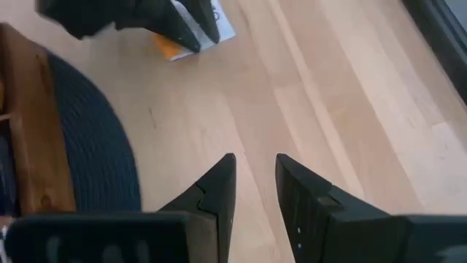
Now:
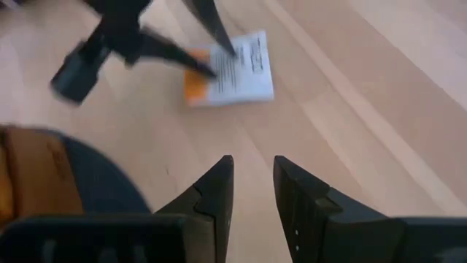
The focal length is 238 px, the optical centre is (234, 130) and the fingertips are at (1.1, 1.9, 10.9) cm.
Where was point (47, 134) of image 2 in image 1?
[36, 45]
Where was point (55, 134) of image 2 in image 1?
[42, 48]
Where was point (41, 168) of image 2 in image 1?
[31, 80]
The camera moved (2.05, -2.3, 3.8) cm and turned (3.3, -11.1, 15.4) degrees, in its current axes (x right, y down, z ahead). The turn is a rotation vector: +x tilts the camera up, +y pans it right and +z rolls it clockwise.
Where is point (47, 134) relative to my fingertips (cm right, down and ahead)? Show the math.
Same point in image 1: (36, 45)
Lens distortion: small
With the camera's turn undone = (36, 45) rotated by (-3.3, 11.1, -15.4) degrees = (94, 112)
Parallax in x = 94 - 47 = 47 px
Pixels from centre = 94 - 234 = -140 px
Depth = (focal length * move right - pixels from centre * move ahead) / parallax = (238 * 2.05 - (-140) * 3.8) / 47 = (487.9 - (-532)) / 47 = 1019.9 / 47 = 21.7 cm
Right of the camera ~ -17.2 cm
Down from the camera ~ 0.3 cm
From the fingertips = (right, down, depth) - fingertips = (-17.2, 0.3, 21.7) - (1.1, 1.9, 10.9) = (-18.3, -1.6, 10.8) cm
Would the fingertips close on that exact spot? no
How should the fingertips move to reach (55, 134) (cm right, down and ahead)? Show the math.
Same point in image 1: (42, 48)
Lens distortion: small
With the camera's turn undone = (42, 48) rotated by (-3.3, 11.1, -15.4) degrees = (99, 113)
Parallax in x = 99 - 55 = 44 px
Pixels from centre = 99 - 234 = -135 px
Depth = (focal length * move right - pixels from centre * move ahead) / parallax = (238 * 2.05 - (-135) * 3.8) / 44 = (487.9 - (-513)) / 44 = 1000.9 / 44 = 22.7 cm
Right of the camera = (x - centre x) * depth / focal length = (55 - 234) * 22.7 / 238 = -17.1 cm
Down from the camera = (y - centre y) * depth / focal length = (134 - 130) * 22.7 / 238 = 0.4 cm
From the fingertips = (right, down, depth) - fingertips = (-17.1, 0.4, 22.7) - (1.1, 1.9, 10.9) = (-18.2, -1.5, 11.8) cm
Would the fingertips close on that exact spot? no
